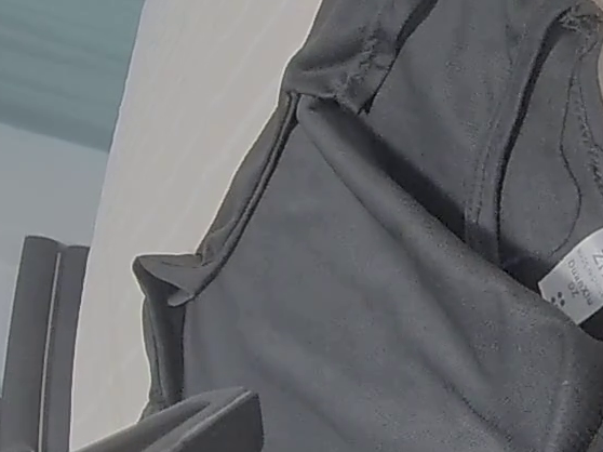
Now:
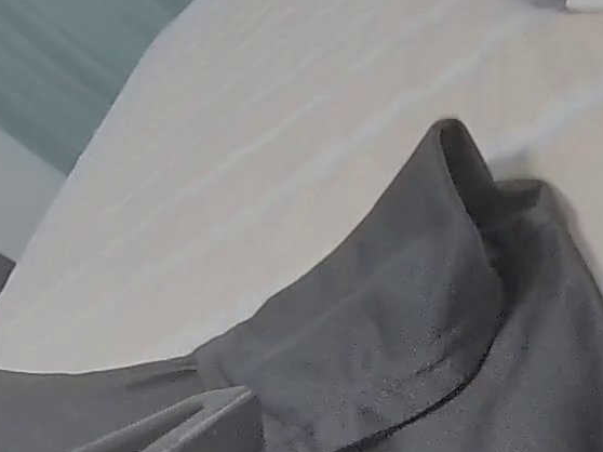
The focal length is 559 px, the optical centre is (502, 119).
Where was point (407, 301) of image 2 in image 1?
out of view
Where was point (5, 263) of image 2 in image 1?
[81, 249]
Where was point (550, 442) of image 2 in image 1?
out of view
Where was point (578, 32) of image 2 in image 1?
out of view
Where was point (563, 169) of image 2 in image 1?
out of view
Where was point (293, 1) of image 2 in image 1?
out of view
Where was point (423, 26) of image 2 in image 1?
out of view
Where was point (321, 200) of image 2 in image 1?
out of view
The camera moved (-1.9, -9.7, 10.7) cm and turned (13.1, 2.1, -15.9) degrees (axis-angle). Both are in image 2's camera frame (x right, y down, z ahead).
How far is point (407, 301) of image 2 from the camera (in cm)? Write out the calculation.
Same point in image 1: out of view, so can't triangulate
Estimated depth ≈ 16.0 cm
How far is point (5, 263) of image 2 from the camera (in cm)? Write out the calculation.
Same point in image 1: (81, 249)
Lens distortion: too large to triangulate
Estimated depth ≈ 171.7 cm
